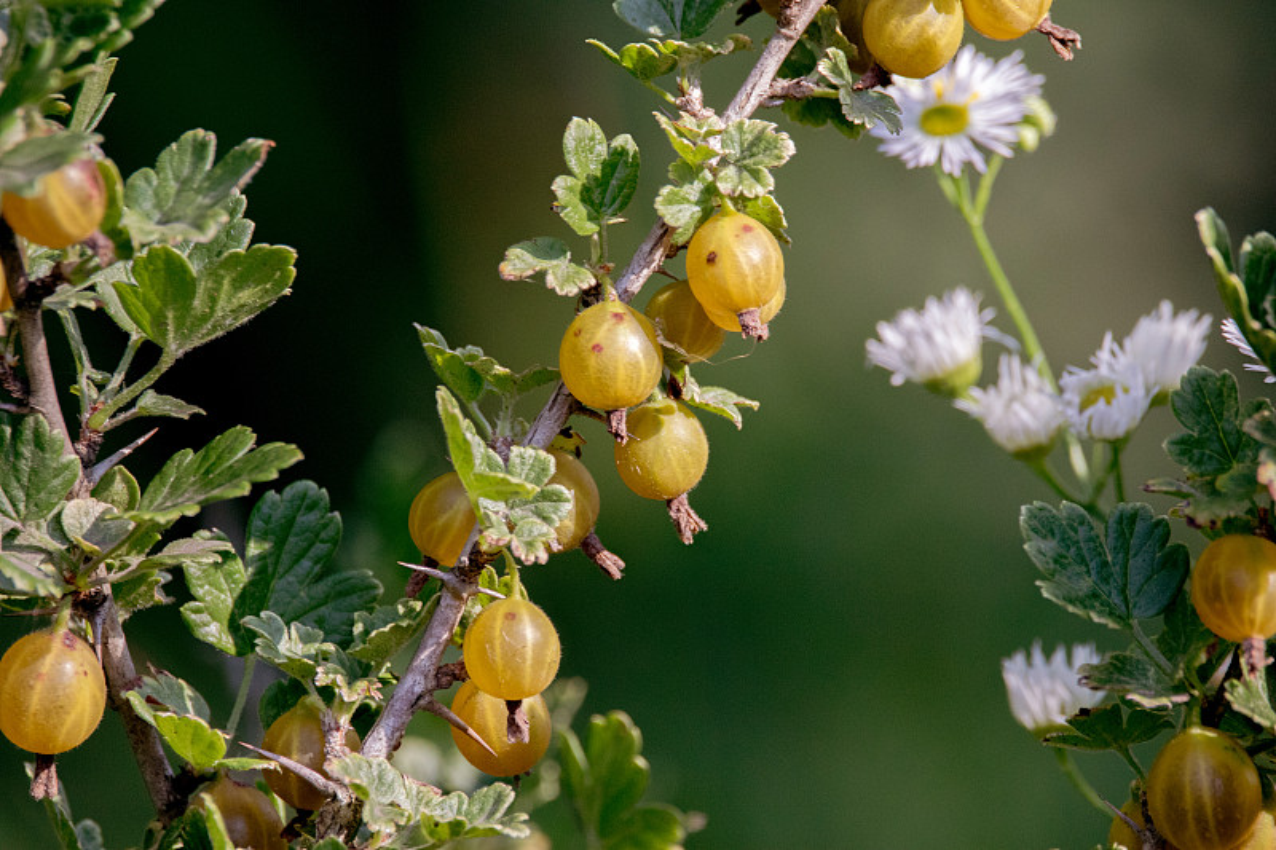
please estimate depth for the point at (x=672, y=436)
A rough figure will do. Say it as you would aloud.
Two hundred sixty-five millimetres

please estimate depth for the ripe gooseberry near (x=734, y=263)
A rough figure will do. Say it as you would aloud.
Two hundred fifty-three millimetres

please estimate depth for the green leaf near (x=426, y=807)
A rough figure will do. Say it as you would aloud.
Two hundred forty-five millimetres

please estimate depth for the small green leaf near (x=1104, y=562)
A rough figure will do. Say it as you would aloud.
Two hundred seventy-nine millimetres

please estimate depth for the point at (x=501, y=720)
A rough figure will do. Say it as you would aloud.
Two hundred sixty-two millimetres

